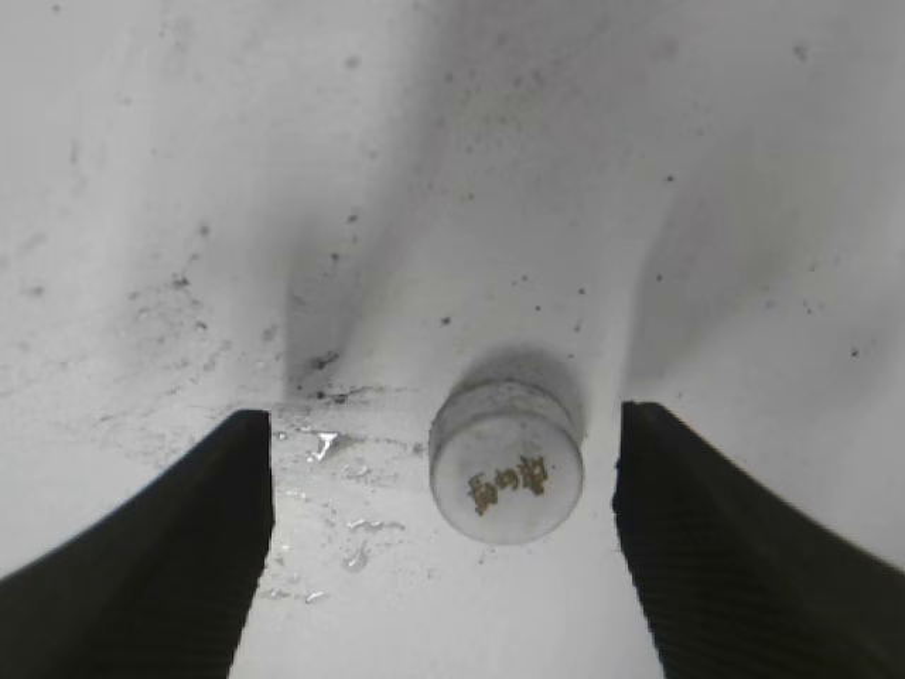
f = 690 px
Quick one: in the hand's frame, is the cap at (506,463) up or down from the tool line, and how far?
down by 0.3 centimetres
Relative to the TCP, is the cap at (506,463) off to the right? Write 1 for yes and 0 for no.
1
